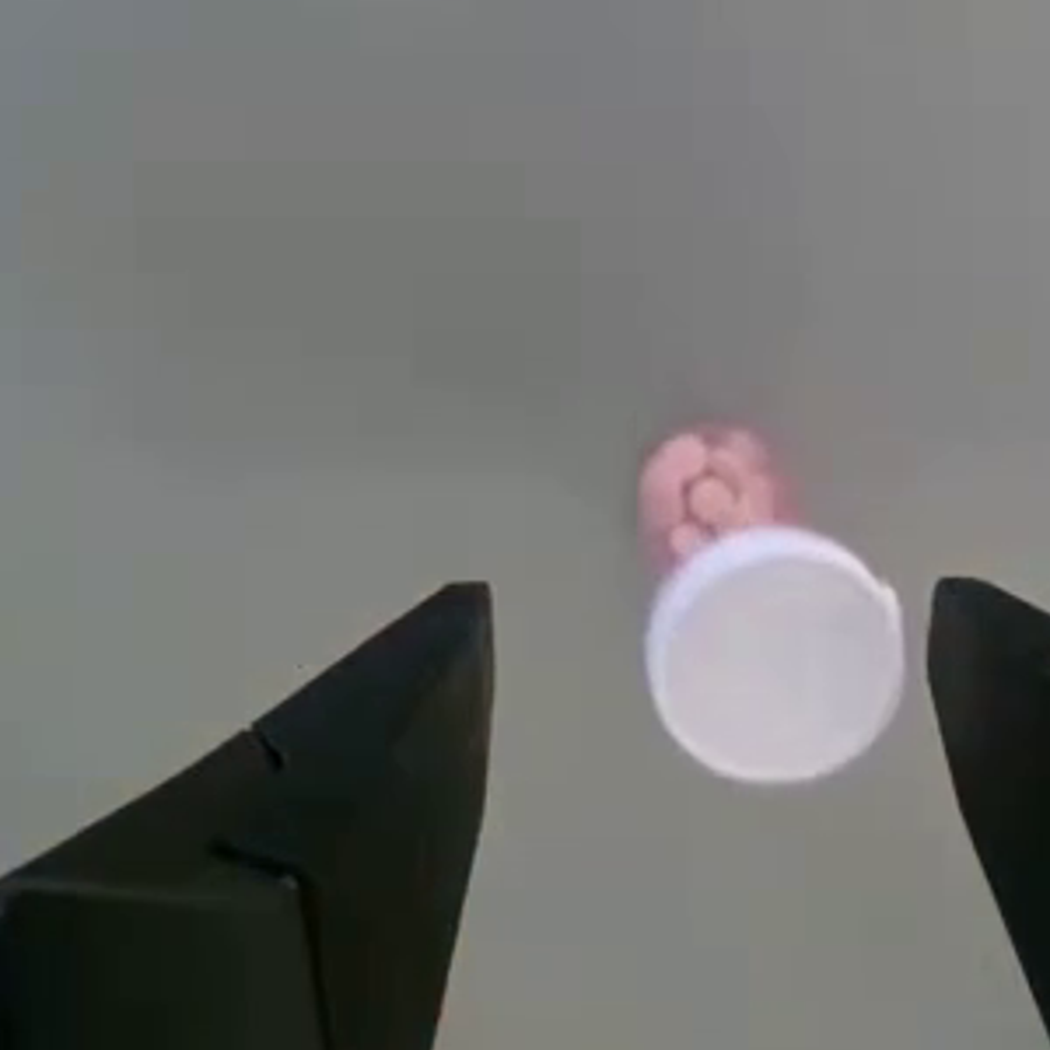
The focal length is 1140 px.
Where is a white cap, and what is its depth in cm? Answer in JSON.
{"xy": [771, 631], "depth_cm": 10.1}
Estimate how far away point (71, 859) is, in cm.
5.7
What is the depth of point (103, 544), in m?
0.163
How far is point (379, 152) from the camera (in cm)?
15.1
